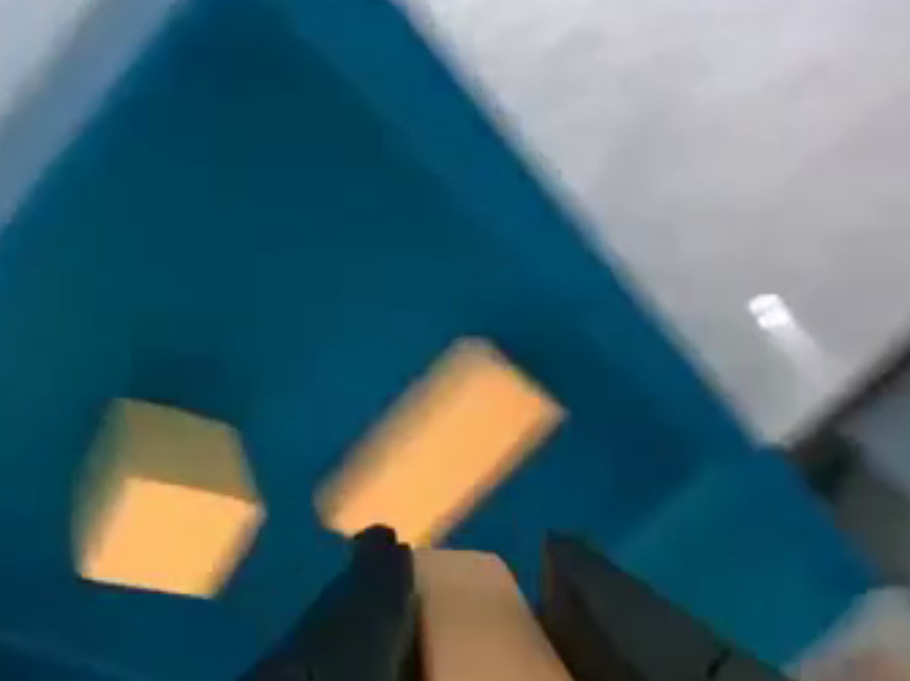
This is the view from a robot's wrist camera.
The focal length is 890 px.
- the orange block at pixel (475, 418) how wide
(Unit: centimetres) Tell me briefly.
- Maybe 3.6 cm.
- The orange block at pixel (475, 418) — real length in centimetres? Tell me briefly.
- It comes to about 6.5 cm.
